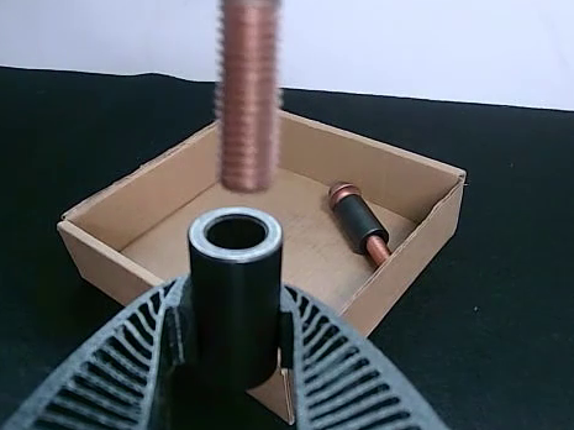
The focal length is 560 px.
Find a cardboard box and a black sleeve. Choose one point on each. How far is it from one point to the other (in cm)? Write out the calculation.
Cardboard box: pixel (409, 189), depth ≈ 36.7 cm
Black sleeve: pixel (232, 283), depth ≈ 10.9 cm
Offset across the image ≈ 10.3 cm
Depth offset = 36.7 − 10.9 = 25.8 cm
Total distance = √(offset across the image² + depth offset²) = √(10.3² + 25.8²) = 27.8 cm
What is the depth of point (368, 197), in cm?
39.5
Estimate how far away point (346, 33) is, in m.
0.50
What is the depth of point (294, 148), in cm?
41.9
